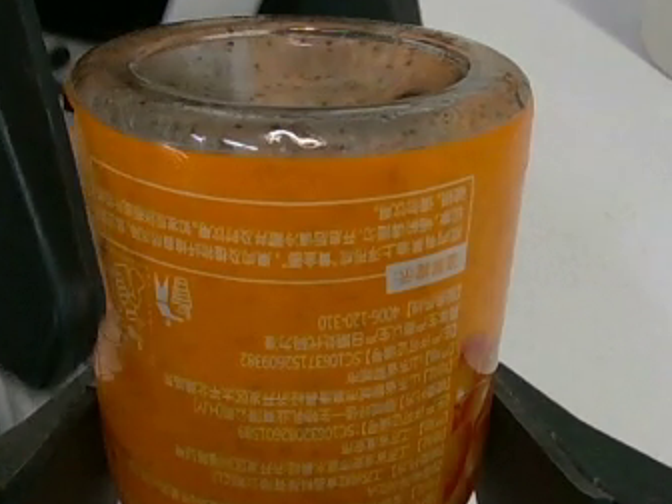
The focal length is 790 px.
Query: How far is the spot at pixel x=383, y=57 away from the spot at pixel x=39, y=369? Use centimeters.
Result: 7.4 centimetres
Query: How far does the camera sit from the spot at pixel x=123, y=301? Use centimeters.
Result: 10.0 centimetres
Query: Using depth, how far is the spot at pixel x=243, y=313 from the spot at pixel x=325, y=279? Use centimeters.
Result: 1.1 centimetres
